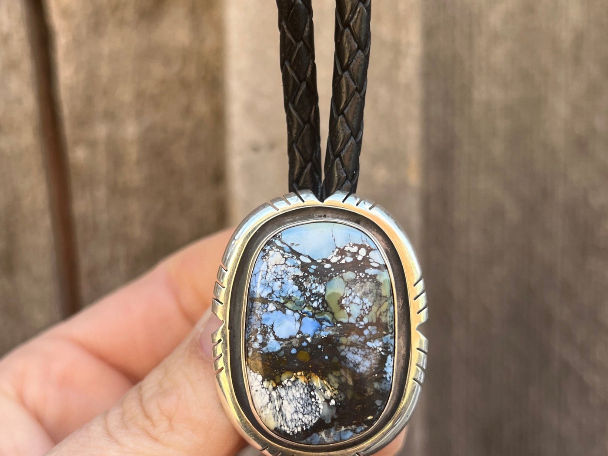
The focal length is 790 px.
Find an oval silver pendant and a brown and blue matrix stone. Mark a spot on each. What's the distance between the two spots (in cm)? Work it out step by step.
Oval silver pendant: pixel (319, 328), depth ~ 14.4 cm
Brown and blue matrix stone: pixel (320, 333), depth ~ 14.4 cm
Offset in the image plane ~ 0.1 cm
Depth offset = 14.4 - 14.4 = 0.0 cm
Total distance = sqrt(offset in the image plane**2 + depth offset**2) = sqrt(0.1**2 + 0.0**2) = 0.1 cm
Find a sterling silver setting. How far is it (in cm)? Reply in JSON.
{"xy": [236, 323], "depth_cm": 14.7}
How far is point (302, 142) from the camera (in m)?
0.15
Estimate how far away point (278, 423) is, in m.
0.15
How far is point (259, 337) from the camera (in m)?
0.15
